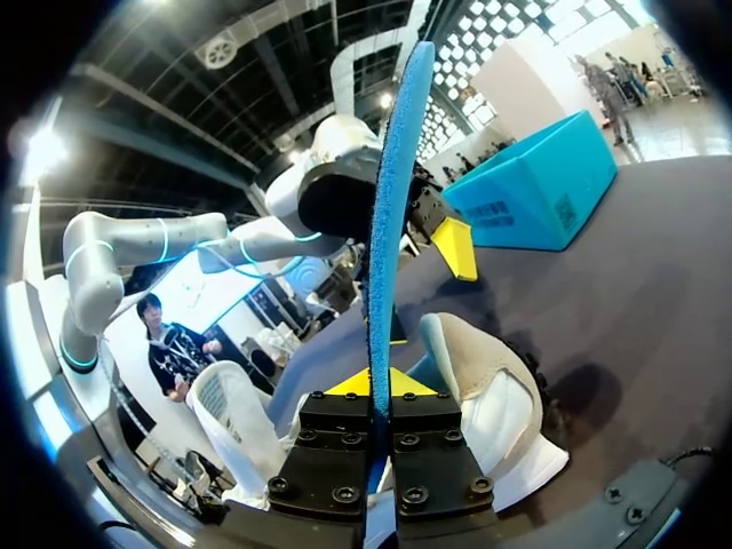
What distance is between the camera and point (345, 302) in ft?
8.48

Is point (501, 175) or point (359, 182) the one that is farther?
point (501, 175)

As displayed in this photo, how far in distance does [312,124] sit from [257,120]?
1551 millimetres

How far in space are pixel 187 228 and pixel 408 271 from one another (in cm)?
63.8

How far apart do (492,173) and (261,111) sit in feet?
19.81

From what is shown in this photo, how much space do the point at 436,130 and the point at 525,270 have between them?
7.61 meters

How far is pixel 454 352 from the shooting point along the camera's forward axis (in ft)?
0.36

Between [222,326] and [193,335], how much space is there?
149.5 centimetres

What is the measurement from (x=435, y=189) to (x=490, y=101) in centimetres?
659.2

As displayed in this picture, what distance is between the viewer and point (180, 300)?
1512 mm

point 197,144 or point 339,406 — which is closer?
point 339,406

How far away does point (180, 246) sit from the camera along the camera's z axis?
418mm

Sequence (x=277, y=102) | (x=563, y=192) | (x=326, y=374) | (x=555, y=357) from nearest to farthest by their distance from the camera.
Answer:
(x=555, y=357)
(x=563, y=192)
(x=326, y=374)
(x=277, y=102)

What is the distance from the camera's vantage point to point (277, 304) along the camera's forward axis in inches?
162.59

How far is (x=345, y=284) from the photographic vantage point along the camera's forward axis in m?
2.55

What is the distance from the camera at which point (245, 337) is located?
10.240 feet

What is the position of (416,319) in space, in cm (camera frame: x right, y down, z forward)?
(6.2, 6.8, 42.1)

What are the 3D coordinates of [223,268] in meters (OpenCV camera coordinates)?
(-0.411, -0.034, 0.527)

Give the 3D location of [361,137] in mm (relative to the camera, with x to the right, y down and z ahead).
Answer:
(-25, -181, 264)

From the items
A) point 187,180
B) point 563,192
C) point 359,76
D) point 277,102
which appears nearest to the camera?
point 563,192

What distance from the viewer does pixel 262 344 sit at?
3450mm

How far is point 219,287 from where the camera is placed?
5.683 ft

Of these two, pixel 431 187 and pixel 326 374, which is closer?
pixel 431 187
